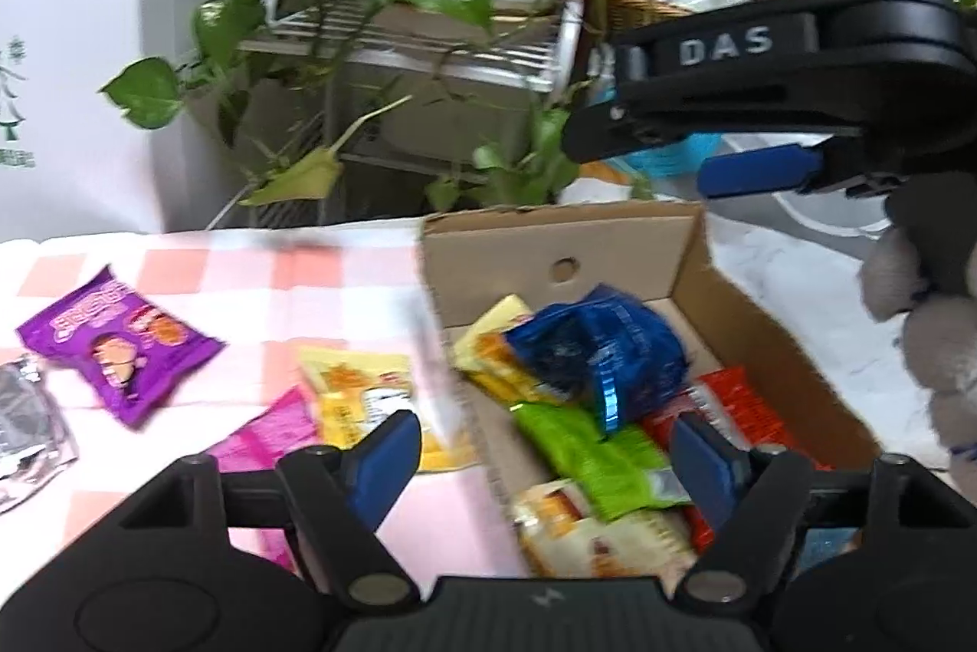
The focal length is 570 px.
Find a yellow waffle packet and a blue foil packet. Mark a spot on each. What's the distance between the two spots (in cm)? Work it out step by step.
Yellow waffle packet: pixel (483, 357), depth ≈ 30.2 cm
Blue foil packet: pixel (607, 350), depth ≈ 27.5 cm
Offset across the image ≈ 6.3 cm
Depth offset = 30.2 - 27.5 = 2.7 cm
Total distance = sqrt(offset across the image^2 + depth offset^2) = sqrt(6.3^2 + 2.7^2) = 6.9 cm
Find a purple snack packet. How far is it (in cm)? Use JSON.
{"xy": [130, 350], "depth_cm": 25.5}
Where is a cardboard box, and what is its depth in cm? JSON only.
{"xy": [640, 246], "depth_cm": 38.0}
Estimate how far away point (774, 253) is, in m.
0.524
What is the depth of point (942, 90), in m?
0.092
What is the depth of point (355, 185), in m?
0.678
